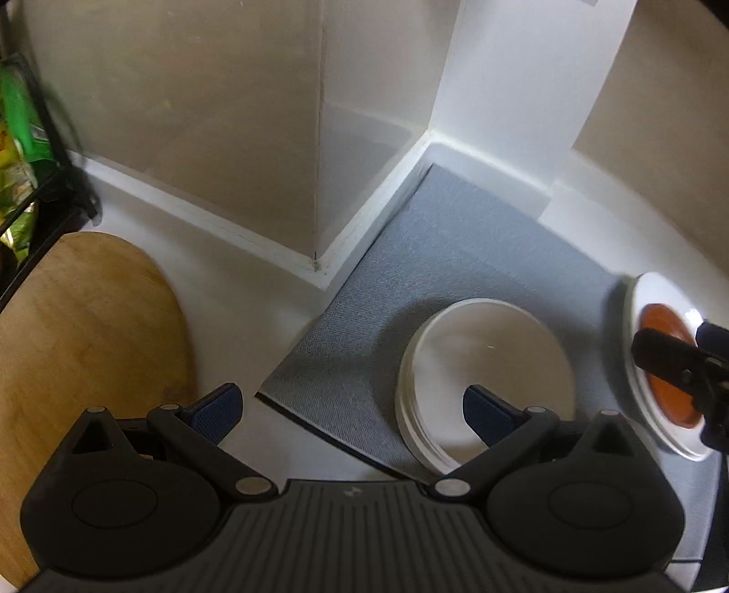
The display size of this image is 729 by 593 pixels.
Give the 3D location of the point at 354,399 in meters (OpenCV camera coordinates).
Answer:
(-0.006, 0.068, 0.218)

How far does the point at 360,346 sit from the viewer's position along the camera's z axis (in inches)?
9.25

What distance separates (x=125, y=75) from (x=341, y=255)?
7.90 inches

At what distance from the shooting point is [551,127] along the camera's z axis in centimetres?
26.3

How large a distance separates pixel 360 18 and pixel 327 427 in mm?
225

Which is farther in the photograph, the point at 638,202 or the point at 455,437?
the point at 638,202

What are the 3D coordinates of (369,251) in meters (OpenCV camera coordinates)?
(0.004, -0.036, 0.269)

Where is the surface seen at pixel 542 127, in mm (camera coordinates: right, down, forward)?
(174, -167, 269)

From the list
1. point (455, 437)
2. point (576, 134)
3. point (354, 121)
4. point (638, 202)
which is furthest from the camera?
point (638, 202)

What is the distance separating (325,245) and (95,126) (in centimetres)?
24.9

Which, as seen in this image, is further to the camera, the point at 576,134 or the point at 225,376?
the point at 576,134

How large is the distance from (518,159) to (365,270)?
0.21 metres

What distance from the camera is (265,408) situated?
0.679ft

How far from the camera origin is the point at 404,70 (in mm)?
181

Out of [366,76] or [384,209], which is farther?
[384,209]

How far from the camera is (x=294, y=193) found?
0.17m

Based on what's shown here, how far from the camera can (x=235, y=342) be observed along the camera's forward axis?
0.773 feet

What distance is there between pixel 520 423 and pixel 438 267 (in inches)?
7.63

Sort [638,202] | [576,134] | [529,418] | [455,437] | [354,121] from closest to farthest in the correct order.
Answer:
[529,418] < [354,121] < [455,437] < [576,134] < [638,202]

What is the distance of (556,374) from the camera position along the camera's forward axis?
0.20m

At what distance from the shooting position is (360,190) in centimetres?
22.5

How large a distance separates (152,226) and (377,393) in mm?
246

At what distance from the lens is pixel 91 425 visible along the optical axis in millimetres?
70
